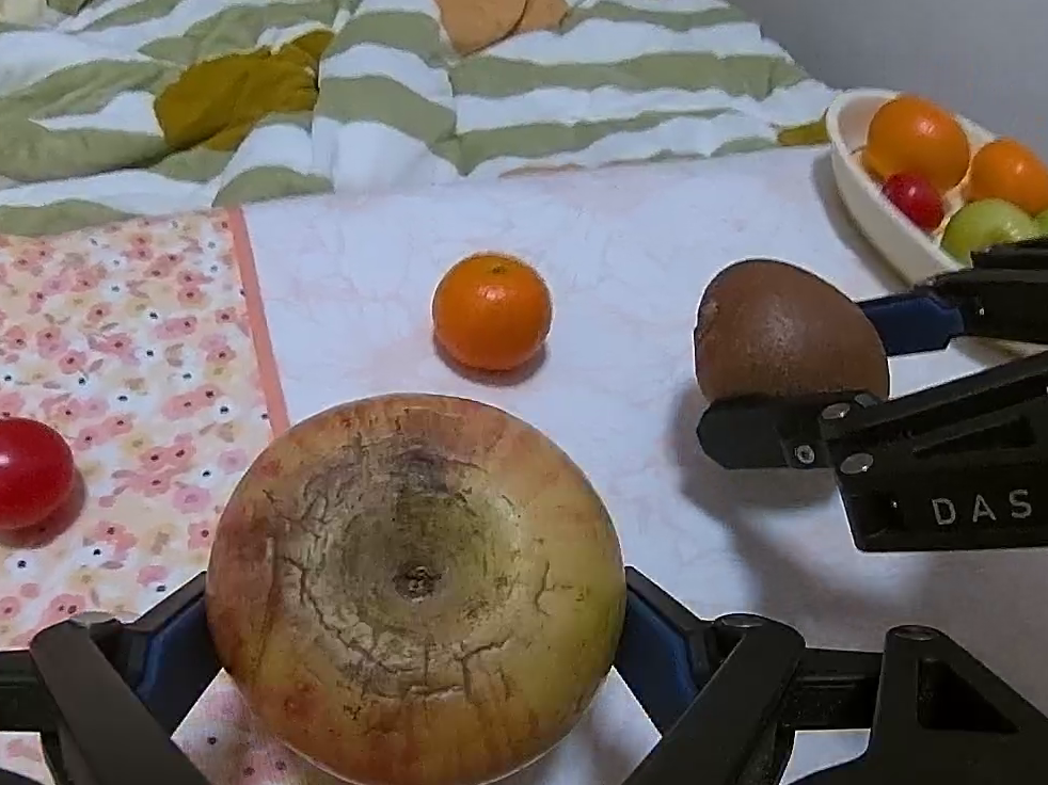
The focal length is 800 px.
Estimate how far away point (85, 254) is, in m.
0.270
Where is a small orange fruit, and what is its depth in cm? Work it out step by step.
Location: (488, 303)
Opposite edges: (432, 312), (551, 312)
Size in the image = 551 - 432 = 119 px
Actual size: about 3.7 cm
Depth = focal length * actual size / size in the image = 800 * 3.7 / 119 = 24.9 cm
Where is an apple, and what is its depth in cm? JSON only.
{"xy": [986, 221], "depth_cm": 26.9}
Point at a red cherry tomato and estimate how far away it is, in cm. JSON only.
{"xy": [14, 462], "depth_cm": 18.8}
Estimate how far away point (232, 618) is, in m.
0.117
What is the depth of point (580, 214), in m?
0.312
